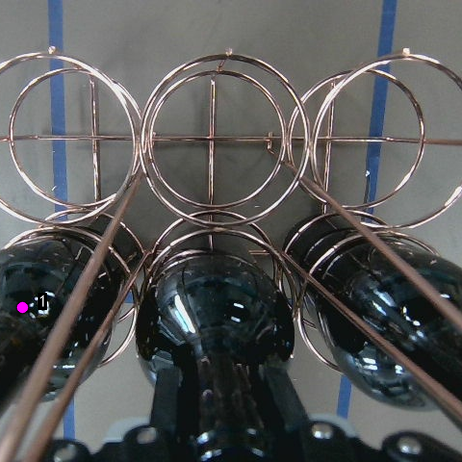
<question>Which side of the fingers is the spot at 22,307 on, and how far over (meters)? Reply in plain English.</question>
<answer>About 0.077 m left.</answer>
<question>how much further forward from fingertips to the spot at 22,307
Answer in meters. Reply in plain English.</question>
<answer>Roughly 0.018 m ahead of the tips.</answer>
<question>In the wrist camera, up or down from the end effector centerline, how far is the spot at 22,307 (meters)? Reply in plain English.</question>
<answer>Target offset 0.027 m up.</answer>
